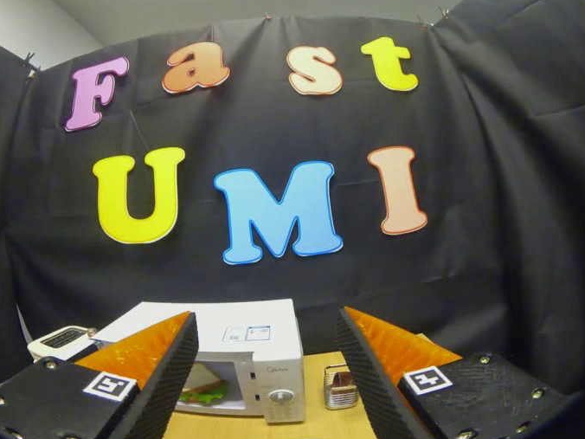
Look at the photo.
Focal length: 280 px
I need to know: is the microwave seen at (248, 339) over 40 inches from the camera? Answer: no
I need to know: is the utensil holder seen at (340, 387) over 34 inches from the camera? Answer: no
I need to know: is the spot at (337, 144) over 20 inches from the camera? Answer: yes
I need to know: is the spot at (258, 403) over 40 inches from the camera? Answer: no
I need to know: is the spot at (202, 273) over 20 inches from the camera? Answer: yes
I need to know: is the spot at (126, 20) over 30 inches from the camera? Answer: yes
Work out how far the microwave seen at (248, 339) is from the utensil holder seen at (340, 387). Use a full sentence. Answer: The distance of the microwave seen at (248, 339) from the utensil holder seen at (340, 387) is about 9.1 inches.
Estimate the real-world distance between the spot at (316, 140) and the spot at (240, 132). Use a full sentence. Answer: Measured point to point, the spot at (316, 140) and the spot at (240, 132) are 9.0 inches apart.
